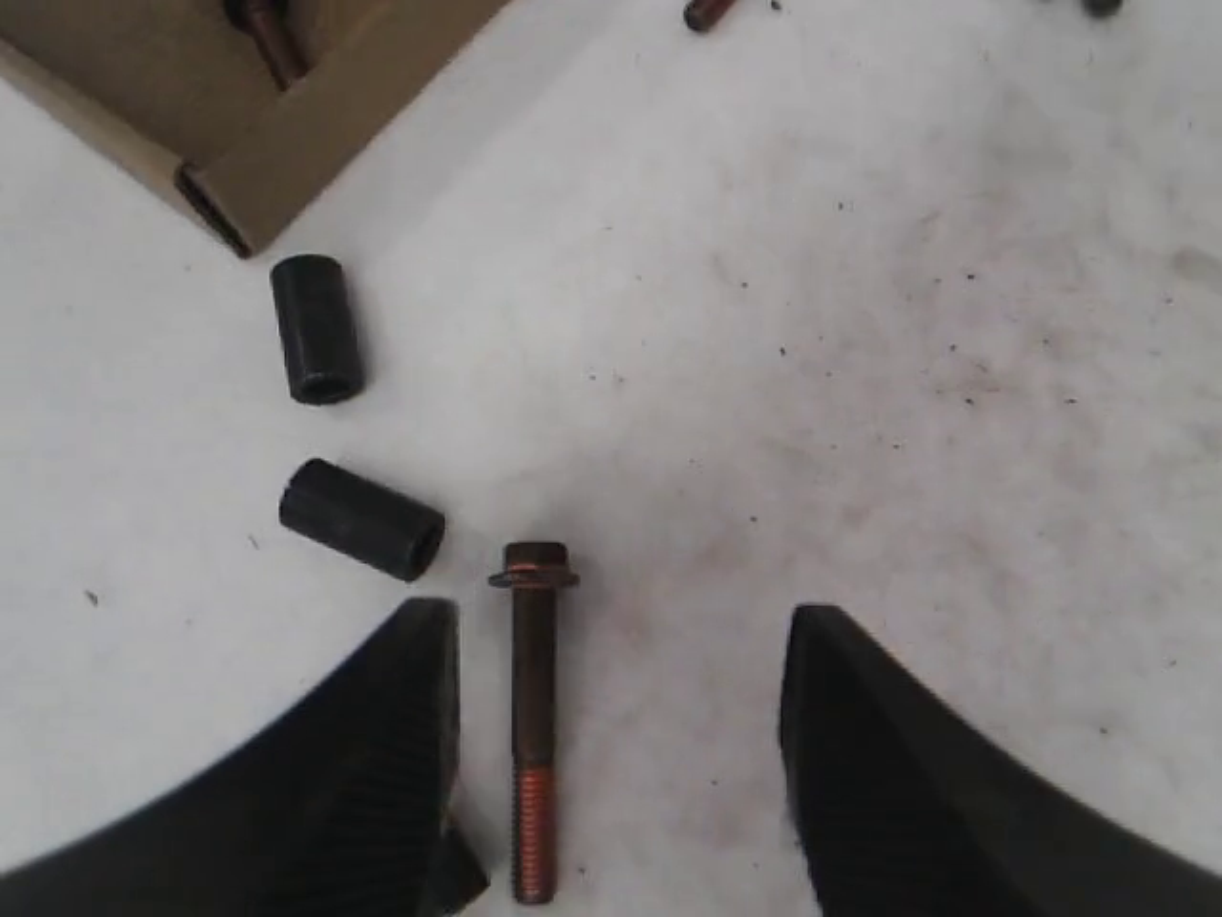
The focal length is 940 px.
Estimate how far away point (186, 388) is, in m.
0.240
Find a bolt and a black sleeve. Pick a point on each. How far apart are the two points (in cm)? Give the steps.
Bolt: at (533, 746), depth ~ 20.0 cm
Black sleeve: at (365, 518), depth ~ 21.2 cm
Difference in the image plane ~ 6.1 cm
Depth difference = 21.2 - 20.0 = 1.2 cm
Straight-line distance = sqrt(difference in the image plane**2 + depth difference**2) = sqrt(6.1**2 + 1.2**2) = 6.2 cm
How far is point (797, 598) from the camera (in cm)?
21.6
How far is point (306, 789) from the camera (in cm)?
7.4
